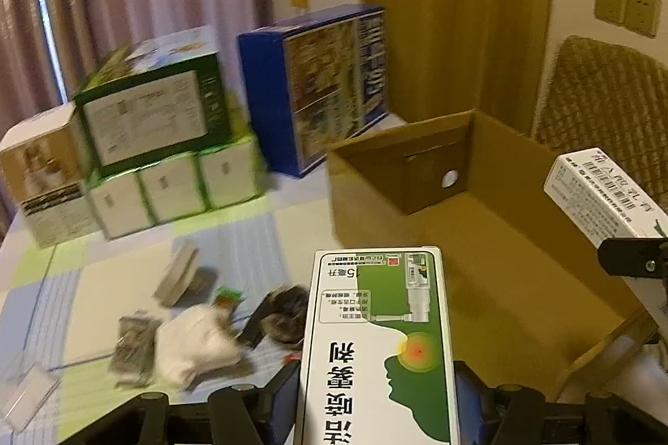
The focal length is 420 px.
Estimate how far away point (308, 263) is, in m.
0.49
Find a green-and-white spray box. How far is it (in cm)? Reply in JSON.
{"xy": [378, 361], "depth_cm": 14.3}
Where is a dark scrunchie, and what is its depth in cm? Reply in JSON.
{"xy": [283, 316], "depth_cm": 39.6}
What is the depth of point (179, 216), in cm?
55.1
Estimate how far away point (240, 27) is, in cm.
127.0
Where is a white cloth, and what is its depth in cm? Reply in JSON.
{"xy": [197, 344], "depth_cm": 34.6}
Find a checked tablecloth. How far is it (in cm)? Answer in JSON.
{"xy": [82, 294], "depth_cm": 44.5}
